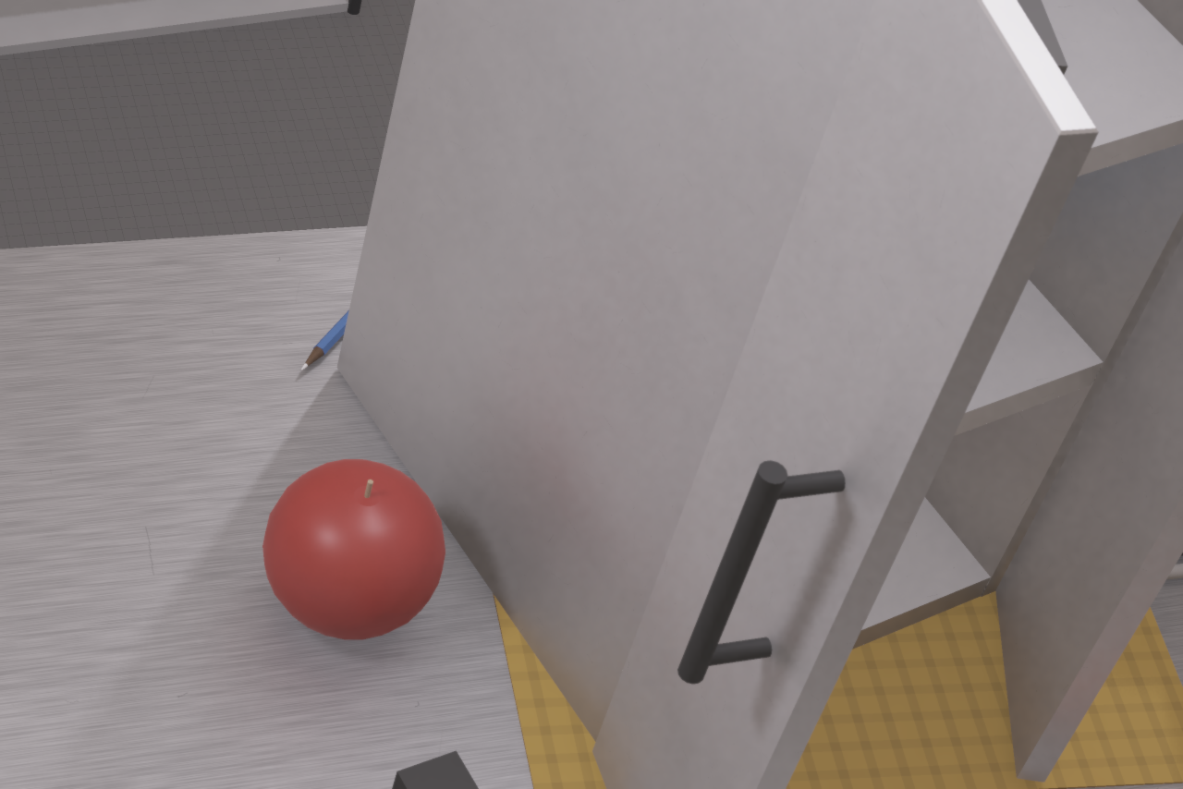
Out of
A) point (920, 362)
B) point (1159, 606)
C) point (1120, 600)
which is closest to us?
point (920, 362)

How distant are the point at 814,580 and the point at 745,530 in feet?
0.147

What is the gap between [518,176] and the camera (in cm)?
114.5

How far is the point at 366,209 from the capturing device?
8.585 ft

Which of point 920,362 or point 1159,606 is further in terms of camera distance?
point 1159,606

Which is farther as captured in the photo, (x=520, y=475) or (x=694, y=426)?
(x=520, y=475)

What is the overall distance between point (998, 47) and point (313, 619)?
502mm

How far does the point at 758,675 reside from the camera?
104.2 cm

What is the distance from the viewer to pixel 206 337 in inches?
53.13

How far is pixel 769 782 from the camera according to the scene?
1.054 m

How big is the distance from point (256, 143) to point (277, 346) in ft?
4.335

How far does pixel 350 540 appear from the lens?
1.188 meters

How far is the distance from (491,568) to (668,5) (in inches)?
14.00

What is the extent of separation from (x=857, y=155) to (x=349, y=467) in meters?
0.375

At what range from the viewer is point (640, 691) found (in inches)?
45.65

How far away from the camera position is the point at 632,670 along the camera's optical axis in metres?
1.166

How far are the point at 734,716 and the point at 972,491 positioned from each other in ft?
0.985

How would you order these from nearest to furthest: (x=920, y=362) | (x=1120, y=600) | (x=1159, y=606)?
(x=920, y=362), (x=1120, y=600), (x=1159, y=606)

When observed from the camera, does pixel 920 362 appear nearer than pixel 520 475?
Yes

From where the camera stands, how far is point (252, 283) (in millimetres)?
1382

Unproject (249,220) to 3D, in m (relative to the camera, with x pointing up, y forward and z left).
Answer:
(0.169, 2.571, 0.333)

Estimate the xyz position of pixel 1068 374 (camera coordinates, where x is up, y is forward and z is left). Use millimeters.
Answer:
(9, 1205, -217)

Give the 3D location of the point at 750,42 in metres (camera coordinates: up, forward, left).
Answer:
(0.130, 0.976, -0.059)
